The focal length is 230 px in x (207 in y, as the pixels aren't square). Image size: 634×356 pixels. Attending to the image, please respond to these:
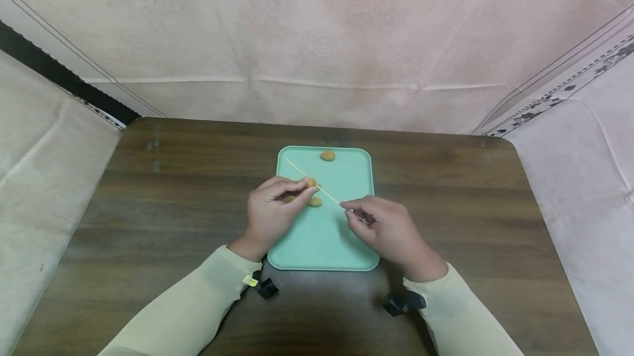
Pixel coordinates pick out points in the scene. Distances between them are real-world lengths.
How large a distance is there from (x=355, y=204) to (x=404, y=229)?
84 millimetres

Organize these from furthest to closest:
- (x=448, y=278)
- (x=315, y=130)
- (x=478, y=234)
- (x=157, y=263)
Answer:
(x=315, y=130), (x=478, y=234), (x=157, y=263), (x=448, y=278)

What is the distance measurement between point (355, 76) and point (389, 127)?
0.22 meters

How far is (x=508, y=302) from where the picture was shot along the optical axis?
454mm

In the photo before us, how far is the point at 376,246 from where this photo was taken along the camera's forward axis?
36.0cm

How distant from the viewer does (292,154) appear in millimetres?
571

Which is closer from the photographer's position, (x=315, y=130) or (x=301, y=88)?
(x=301, y=88)

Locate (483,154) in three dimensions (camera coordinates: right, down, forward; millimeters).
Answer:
(428, -68, 611)

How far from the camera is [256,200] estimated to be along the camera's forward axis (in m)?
0.38

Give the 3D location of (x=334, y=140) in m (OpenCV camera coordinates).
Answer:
(0.039, -0.108, 0.606)

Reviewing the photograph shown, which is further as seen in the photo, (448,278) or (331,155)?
(331,155)

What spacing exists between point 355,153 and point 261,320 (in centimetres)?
42.3

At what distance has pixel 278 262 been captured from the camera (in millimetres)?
453

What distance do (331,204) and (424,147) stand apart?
308 mm

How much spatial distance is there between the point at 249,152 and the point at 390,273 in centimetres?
43.3

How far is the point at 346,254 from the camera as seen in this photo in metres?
0.47

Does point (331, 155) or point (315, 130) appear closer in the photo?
point (331, 155)

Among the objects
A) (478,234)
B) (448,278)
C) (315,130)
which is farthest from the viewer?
(315,130)

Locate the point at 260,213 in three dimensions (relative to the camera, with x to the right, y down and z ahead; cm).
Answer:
(-9.3, 6.3, 37.8)

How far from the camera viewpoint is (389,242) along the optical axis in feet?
1.14

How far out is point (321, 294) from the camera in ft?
1.46

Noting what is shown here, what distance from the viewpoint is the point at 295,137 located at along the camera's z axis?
23.94 inches

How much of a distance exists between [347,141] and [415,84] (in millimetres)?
208
